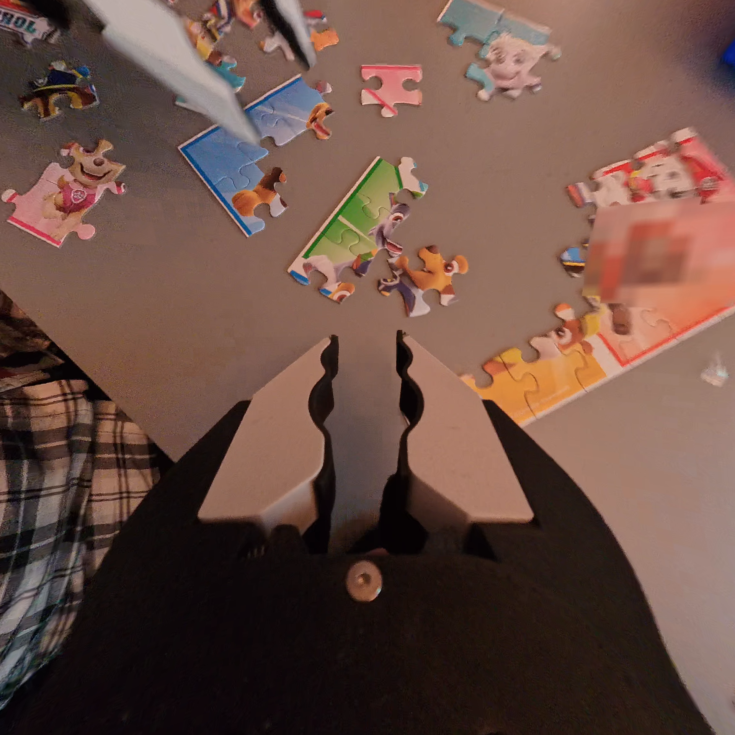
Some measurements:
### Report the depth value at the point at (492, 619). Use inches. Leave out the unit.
1.8

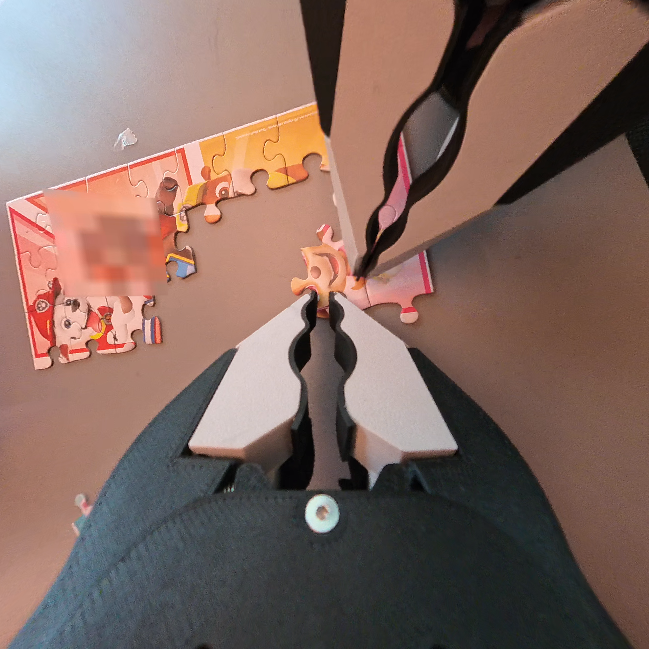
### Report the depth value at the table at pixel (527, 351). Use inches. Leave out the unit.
5.4

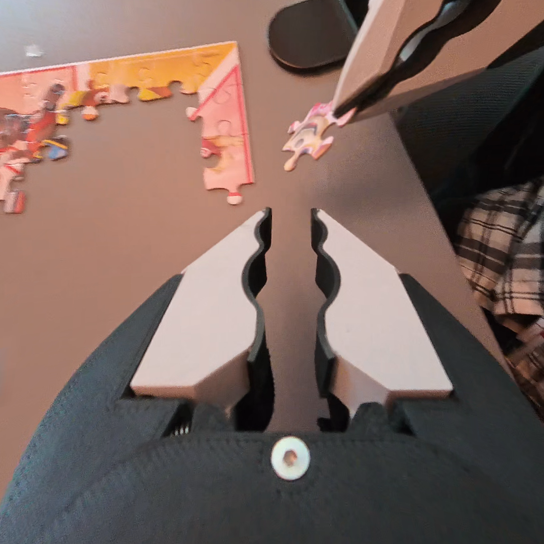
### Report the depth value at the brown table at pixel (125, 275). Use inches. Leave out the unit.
8.4

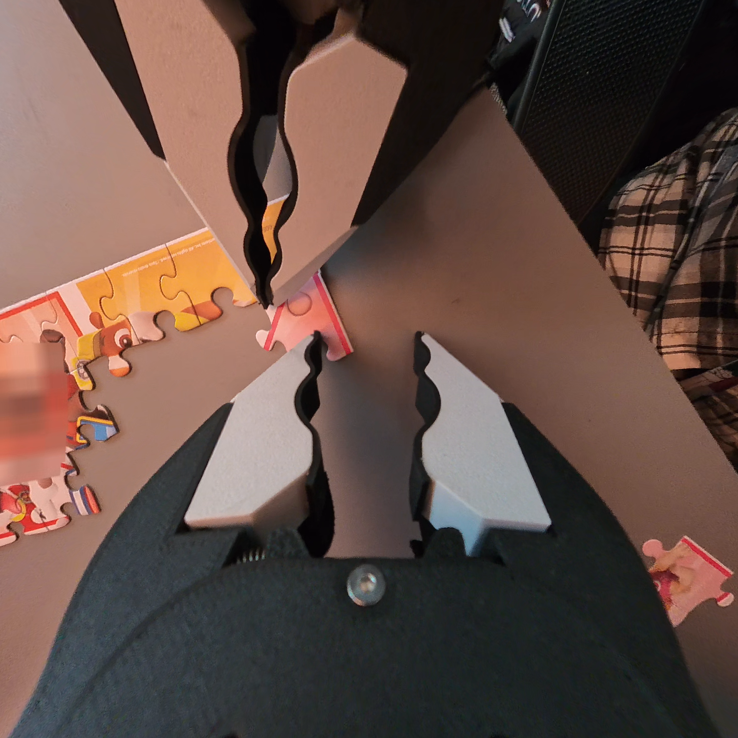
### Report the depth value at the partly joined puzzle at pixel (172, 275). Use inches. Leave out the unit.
5.9

